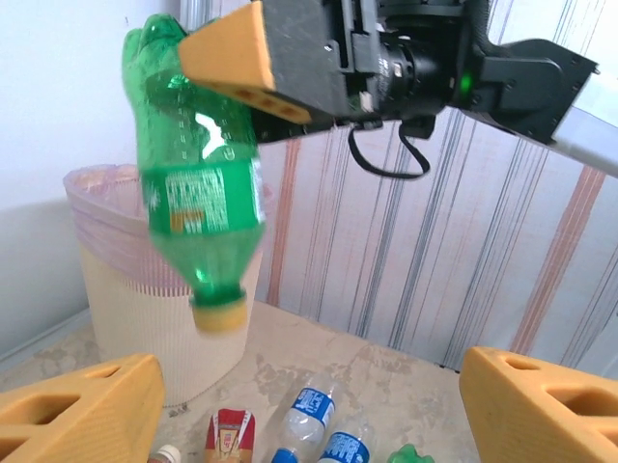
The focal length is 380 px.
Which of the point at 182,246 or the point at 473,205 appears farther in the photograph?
the point at 473,205

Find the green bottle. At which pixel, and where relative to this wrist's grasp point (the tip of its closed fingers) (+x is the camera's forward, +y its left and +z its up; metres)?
[198,183], offset (0.080, 0.050, 0.055)

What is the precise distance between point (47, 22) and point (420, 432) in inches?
33.82

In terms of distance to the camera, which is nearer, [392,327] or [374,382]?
[374,382]

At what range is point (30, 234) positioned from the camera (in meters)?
0.649

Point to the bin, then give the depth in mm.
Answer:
[126,289], 465 mm

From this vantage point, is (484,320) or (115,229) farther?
(484,320)

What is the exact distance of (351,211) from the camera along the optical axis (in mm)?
772

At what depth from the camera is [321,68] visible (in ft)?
0.547

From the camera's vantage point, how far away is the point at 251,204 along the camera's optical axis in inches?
7.33

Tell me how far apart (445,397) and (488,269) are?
0.244 meters

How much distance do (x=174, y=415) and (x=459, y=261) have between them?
0.555 m

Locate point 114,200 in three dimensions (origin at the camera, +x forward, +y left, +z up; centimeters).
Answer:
(58.1, 29.6, 4.5)

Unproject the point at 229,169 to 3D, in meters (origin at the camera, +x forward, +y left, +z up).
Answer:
(0.177, 0.036, 0.028)

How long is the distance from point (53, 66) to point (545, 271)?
90.7 centimetres

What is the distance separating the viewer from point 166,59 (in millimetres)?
162

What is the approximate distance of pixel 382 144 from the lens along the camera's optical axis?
0.711 meters

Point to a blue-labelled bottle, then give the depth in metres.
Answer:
[309,411], 0.511 metres

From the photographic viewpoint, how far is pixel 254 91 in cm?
15.7

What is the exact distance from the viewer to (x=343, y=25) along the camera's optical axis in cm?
17.9
